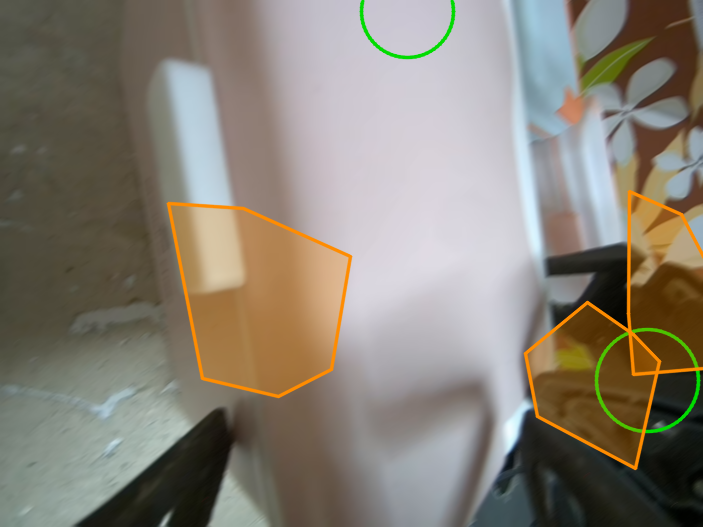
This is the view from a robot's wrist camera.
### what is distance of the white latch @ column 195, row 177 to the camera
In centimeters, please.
6.2

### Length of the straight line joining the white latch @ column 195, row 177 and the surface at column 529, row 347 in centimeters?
13.5

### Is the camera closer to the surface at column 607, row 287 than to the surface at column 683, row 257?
Yes.

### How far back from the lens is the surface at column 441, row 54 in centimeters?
8.2

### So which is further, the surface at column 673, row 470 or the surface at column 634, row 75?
surface at column 634, row 75

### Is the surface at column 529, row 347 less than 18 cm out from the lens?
Yes.

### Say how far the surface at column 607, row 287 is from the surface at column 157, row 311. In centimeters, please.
26.2

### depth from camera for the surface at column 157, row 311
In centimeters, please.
17.4

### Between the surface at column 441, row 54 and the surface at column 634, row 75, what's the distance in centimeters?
63.3

